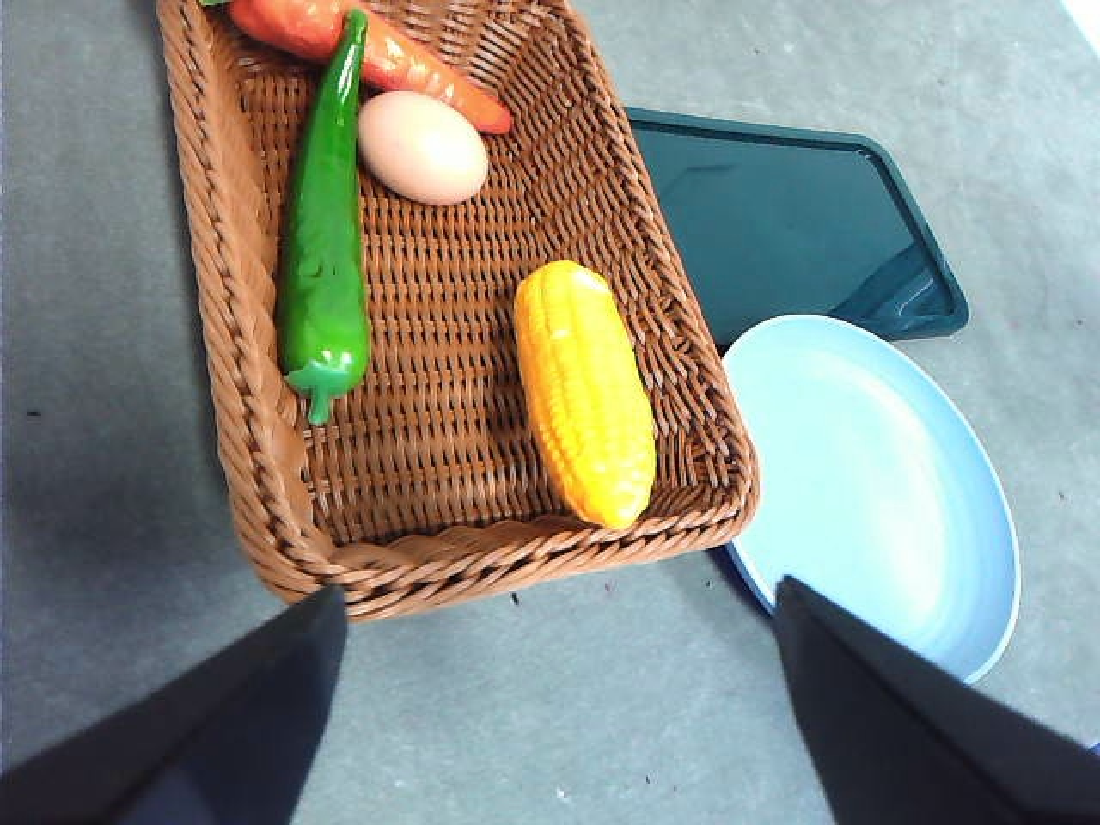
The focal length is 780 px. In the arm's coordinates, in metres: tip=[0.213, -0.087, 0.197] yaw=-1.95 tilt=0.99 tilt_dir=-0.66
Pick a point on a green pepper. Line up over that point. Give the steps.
Green pepper: at (322, 296)
Spot straight below the gripper: (356, 771)
Error right in the picture ≈ -0.044 m
Error up in the picture ≈ 0.149 m
Picture right, in the arm's axes = (cos(yaw), sin(yaw)) = (cos(-1.95), sin(-1.95)) = (-0.370, -0.929)
Picture up, in the arm's axes = (-sin(yaw), cos(yaw)) = (0.929, -0.370)
Move = error right · picture right + error up · picture up = -0.044 · (-0.370, -0.929) + 0.149 · (0.929, -0.370) = (0.155, -0.014) m
Goal = tip + move = (0.213, -0.087) + (0.155, -0.014) = (0.368, -0.101) m
Length of the move = √(0.155² + (-0.014)²) = 0.156 m
Lined up already (within 0.02 m)? 0.156 ≥ 0.02, so no
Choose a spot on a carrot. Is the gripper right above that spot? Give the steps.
Carrot: at (299, 26)
Spot straight below the gripper: (356, 771)
Error right in the picture ≈ -0.074 m
Error up in the picture ≈ 0.262 m
Picture right, in the arm's axes = (cos(yaw), sin(yaw)) = (cos(-1.95), sin(-1.95)) = (-0.370, -0.929)
Picture up, in the arm's axes = (-sin(yaw), cos(yaw)) = (0.929, -0.370)
Move = error right · picture right + error up · picture up = -0.074 · (-0.370, -0.929) + 0.262 · (0.929, -0.370) = (0.271, -0.028) m
Goal = tip + move = (0.213, -0.087) + (0.271, -0.028) = (0.484, -0.115) m
Length of the move = √(0.271² + (-0.028)²) = 0.272 m
Lined up (within 0.02 m)? 0.272 ≥ 0.02, so no
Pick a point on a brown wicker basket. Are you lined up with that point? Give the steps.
Brown wicker basket: at (415, 502)
Spot straight below the gripper: (356, 771)
Error right in the picture ≈ 0.006 m
Error up in the picture ≈ 0.093 m
Picture right, in the arm's axes = (cos(yaw), sin(yaw)) = (cos(-1.95), sin(-1.95)) = (-0.370, -0.929)
Picture up, in the arm's axes = (-sin(yaw), cos(yaw)) = (0.929, -0.370)
Move = error right · picture right + error up · picture up = 0.006 · (-0.370, -0.929) + 0.093 · (0.929, -0.370) = (0.084, -0.040) m
Goal = tip + move = (0.213, -0.087) + (0.084, -0.040) = (0.297, -0.127) m
Length of the move = √(0.084² + (-0.040)²) = 0.093 m
Lined up (within 0.02 m)? 0.093 ≥ 0.02, so no
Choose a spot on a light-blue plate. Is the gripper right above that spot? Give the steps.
Light-blue plate: at (884, 507)
Spot straight below the gripper: (356, 771)
Error right in the picture ≈ 0.266 m
Error up in the picture ≈ 0.147 m
Picture right, in the arm's axes = (cos(yaw), sin(yaw)) = (cos(-1.95), sin(-1.95)) = (-0.370, -0.929)
Picture up, in the arm's axes = (-sin(yaw), cos(yaw)) = (0.929, -0.370)
Move = error right · picture right + error up · picture up = 0.266 · (-0.370, -0.929) + 0.147 · (0.929, -0.370) = (0.038, -0.302) m
Goal = tip + move = (0.213, -0.087) + (0.038, -0.302) = (0.251, -0.389) m
Length of the move = √(0.038² + (-0.302)²) = 0.304 m
Lined up (within 0.02 m)? 0.304 ≥ 0.02, so no
